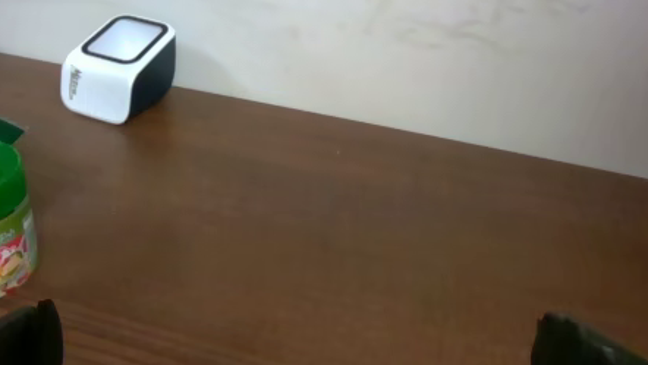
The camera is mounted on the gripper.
- nearest to cam (the spot at pixel (490, 32)|the spot at pixel (389, 274)): the spot at pixel (389, 274)
- the spot at pixel (22, 35) distance to camera: 61.2 cm
- the spot at pixel (408, 38) depth: 57.8 cm
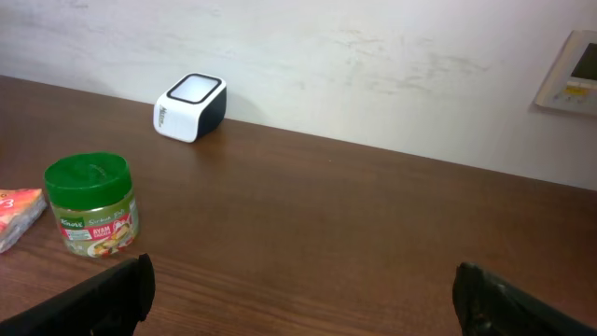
- nearest to cam (the spot at pixel (267, 267)|the spot at pixel (25, 153)): the spot at pixel (267, 267)
- the spot at pixel (475, 78) distance to camera: 53.9 cm
- the spot at pixel (143, 246) depth: 31.5 cm
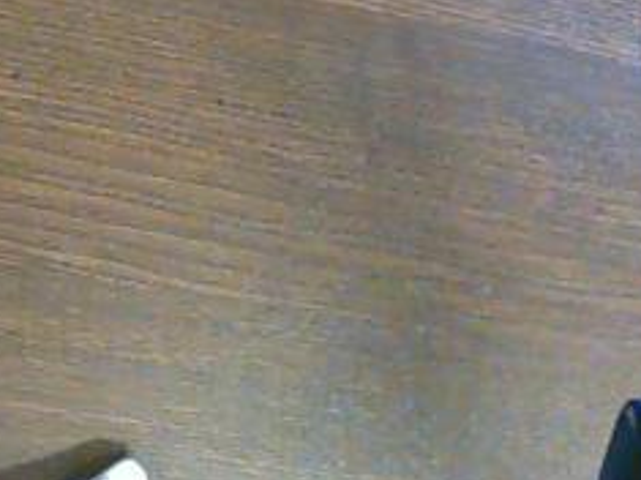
- nearest to cam (the spot at pixel (590, 383)|the spot at pixel (184, 66)): the spot at pixel (184, 66)
- the spot at pixel (181, 320) distance to camera: 29.3 cm
- the spot at pixel (129, 1) depth: 27.9 cm
